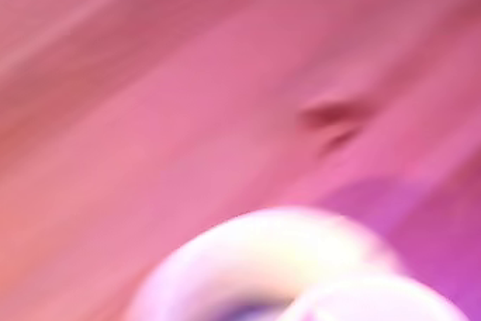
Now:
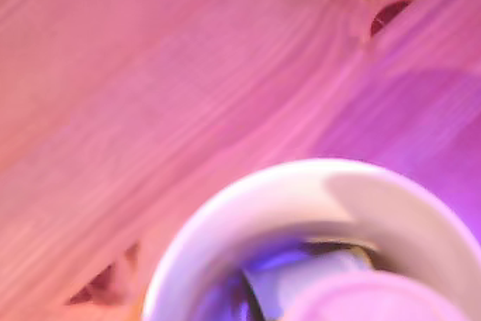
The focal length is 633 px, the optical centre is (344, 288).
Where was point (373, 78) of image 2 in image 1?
[327, 184]
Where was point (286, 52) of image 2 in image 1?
[259, 169]
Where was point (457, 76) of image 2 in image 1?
[394, 181]
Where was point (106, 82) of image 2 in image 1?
[120, 197]
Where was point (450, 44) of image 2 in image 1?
[387, 158]
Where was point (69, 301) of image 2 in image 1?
out of view
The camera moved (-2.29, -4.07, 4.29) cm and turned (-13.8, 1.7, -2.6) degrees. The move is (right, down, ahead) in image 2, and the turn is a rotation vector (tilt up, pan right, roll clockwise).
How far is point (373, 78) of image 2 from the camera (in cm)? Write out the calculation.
Match in image 1: (327, 184)
Lens distortion: small
With the camera's turn undone = (327, 184) rotated by (13.8, -1.7, 2.6) degrees = (315, 16)
Shift in y = 16 - 78 = -62 px
Pixels from centre = 16 - 288 = -272 px
Depth = (focal length * move down - pixels from centre * move ahead) / shift = (633 * (-4.07) - (-272) * 4.29) / (-62) = (-2576.31 - (-1166.88)) / (-62) = -1409.43 / (-62) = 22.7 cm
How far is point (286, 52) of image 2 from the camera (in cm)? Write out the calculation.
Match in image 1: (259, 169)
Lens distortion: small
With the camera's turn undone = (259, 169) rotated by (13.8, -1.7, 2.6) degrees = (242, -5)
Shift in y = -5 - 52 = -57 px
Pixels from centre = -5 - 288 = -293 px
Depth = (focal length * move down - pixels from centre * move ahead) / shift = (633 * (-4.07) - (-293) * 4.29) / (-57) = (-2576.31 - (-1256.97)) / (-57) = -1319.34 / (-57) = 23.1 cm
